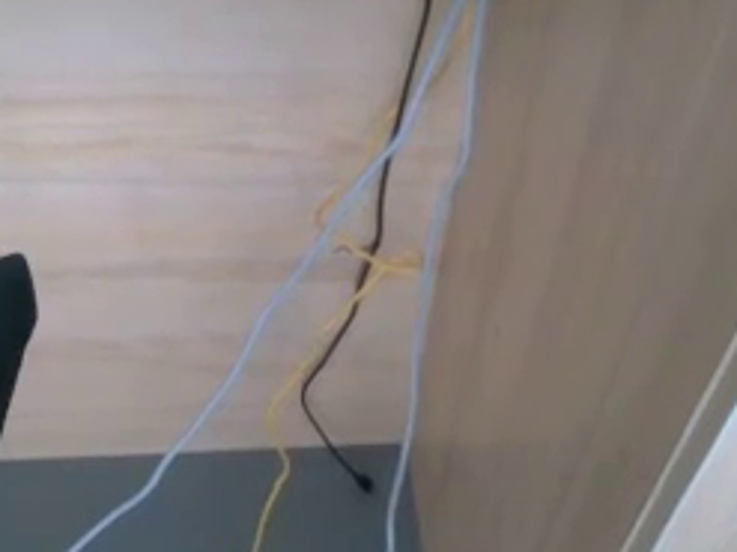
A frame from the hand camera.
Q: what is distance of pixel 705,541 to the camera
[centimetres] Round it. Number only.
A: 51
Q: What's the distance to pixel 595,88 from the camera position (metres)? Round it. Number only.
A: 0.58
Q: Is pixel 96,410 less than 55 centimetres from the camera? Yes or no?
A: no
